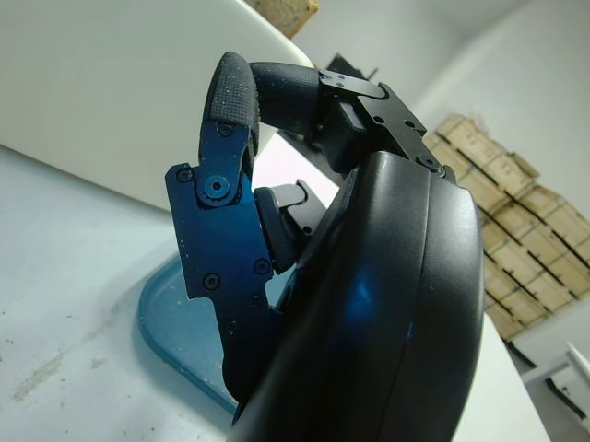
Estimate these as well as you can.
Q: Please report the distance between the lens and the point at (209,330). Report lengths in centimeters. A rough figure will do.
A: 19 centimetres.
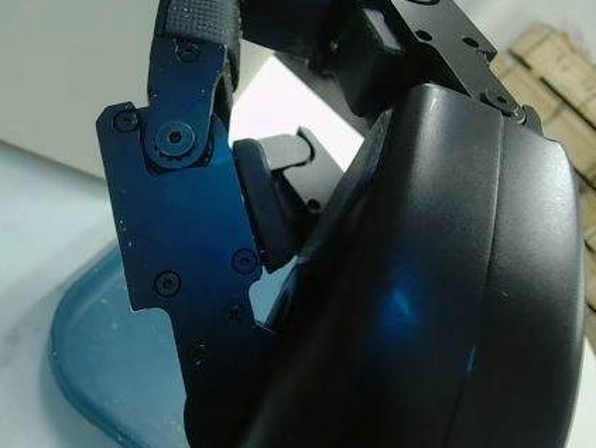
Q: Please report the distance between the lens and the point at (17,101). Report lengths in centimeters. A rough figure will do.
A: 19 centimetres.
